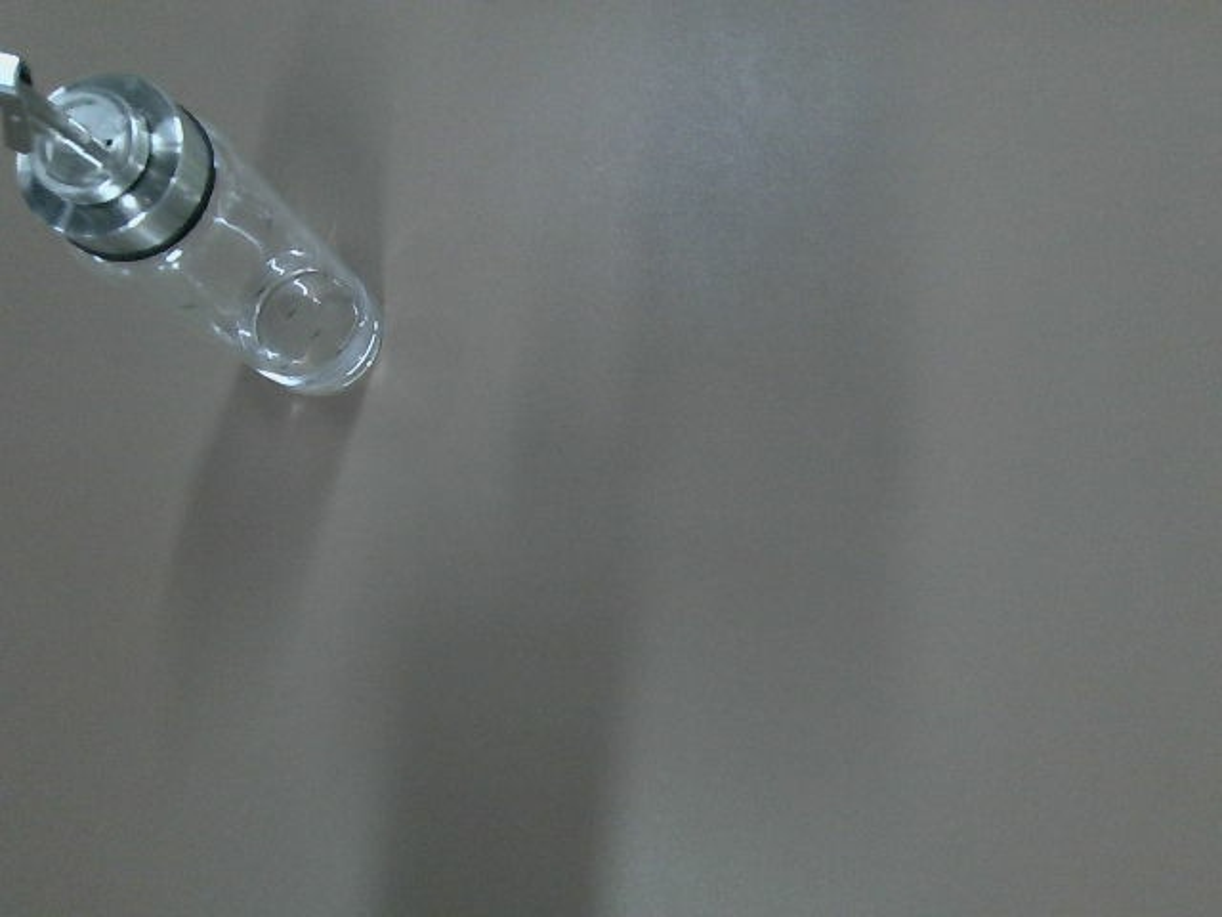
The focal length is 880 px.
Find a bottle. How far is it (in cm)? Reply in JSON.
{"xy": [134, 180], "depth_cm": 24.7}
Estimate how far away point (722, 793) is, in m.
0.372
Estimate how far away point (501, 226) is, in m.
0.416
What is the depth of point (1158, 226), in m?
0.402
